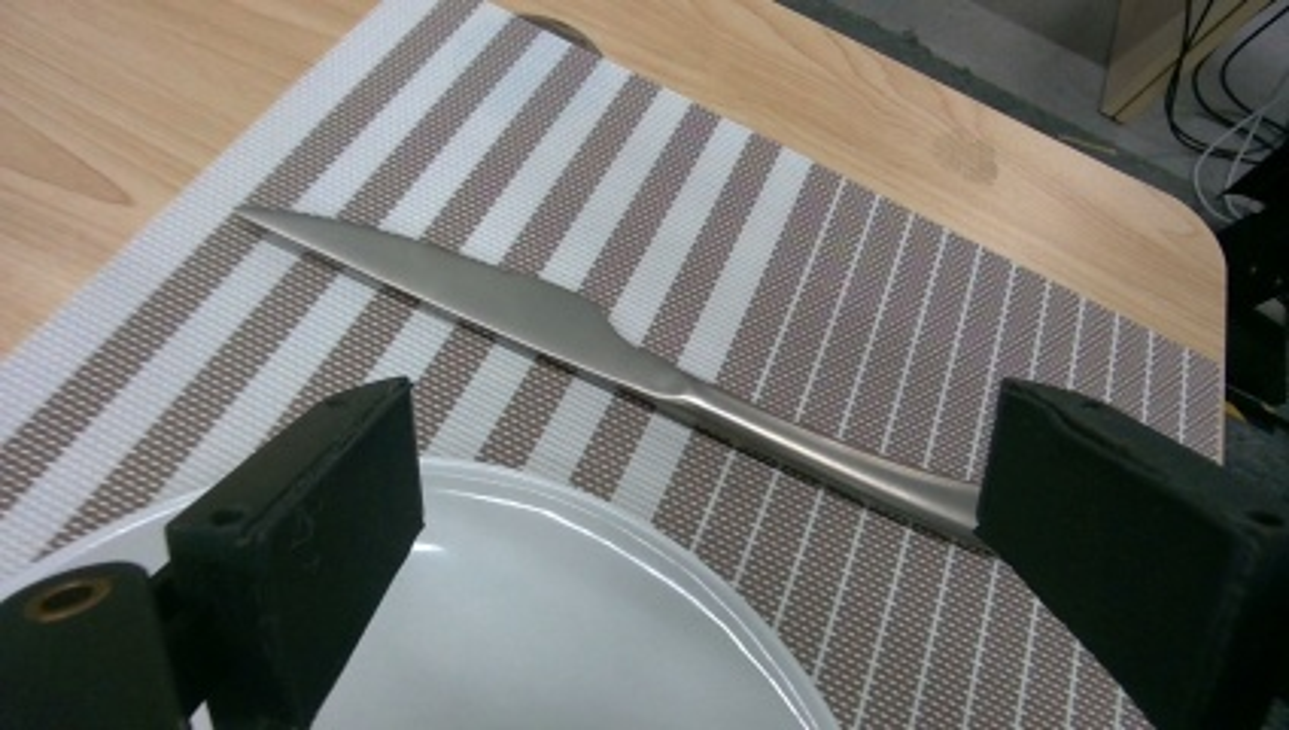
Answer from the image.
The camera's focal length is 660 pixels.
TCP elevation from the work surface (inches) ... 2
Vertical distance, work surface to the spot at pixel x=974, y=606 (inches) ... 0
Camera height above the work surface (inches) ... 6
